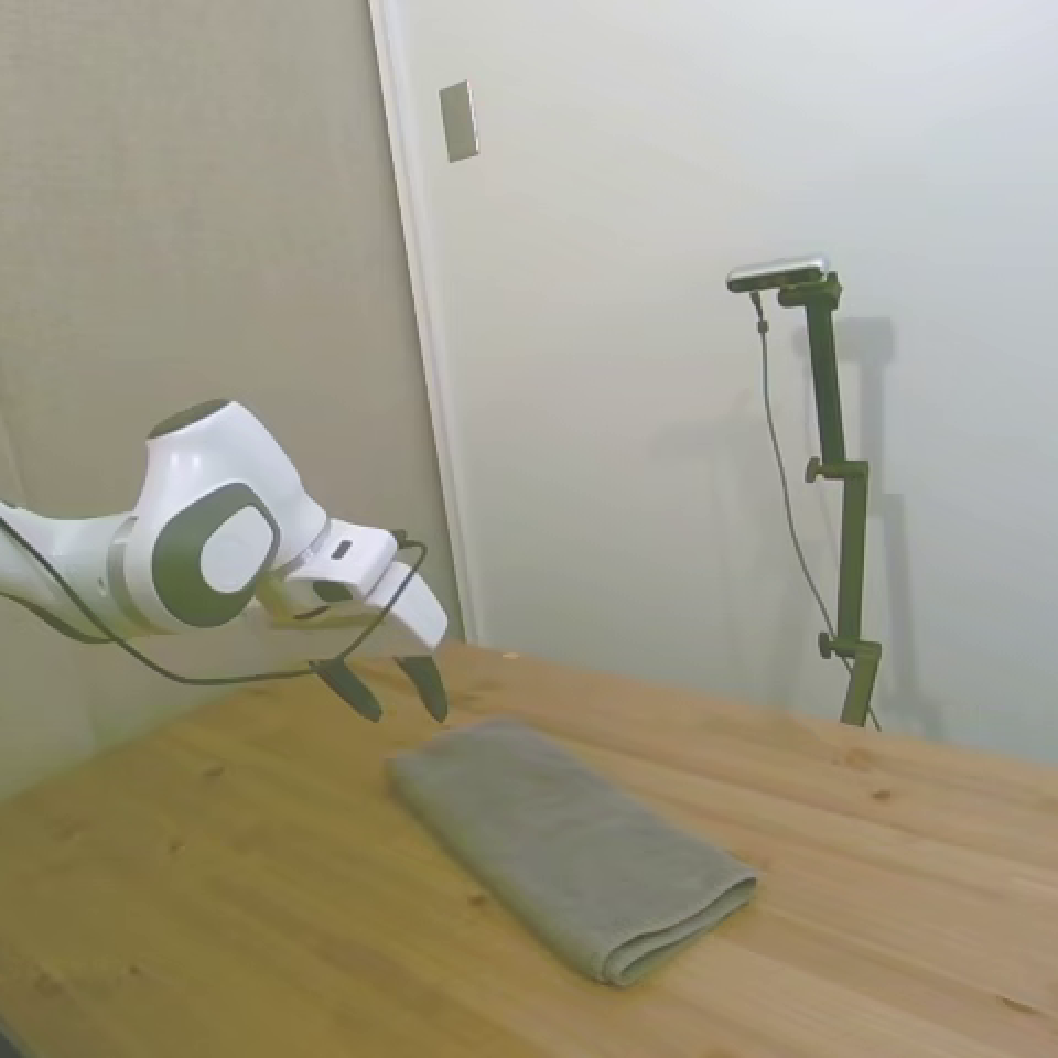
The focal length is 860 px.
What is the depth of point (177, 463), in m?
0.616
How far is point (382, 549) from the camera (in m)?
0.694
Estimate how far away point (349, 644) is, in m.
0.752
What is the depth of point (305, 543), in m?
0.685
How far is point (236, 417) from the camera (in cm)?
65.0
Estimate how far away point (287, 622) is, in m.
0.770
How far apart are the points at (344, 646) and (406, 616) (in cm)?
9.6
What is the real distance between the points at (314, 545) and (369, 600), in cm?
6.3
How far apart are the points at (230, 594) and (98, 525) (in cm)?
12.6
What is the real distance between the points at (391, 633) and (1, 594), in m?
0.287
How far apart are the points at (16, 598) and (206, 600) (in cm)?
14.8
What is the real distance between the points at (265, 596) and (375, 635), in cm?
9.7
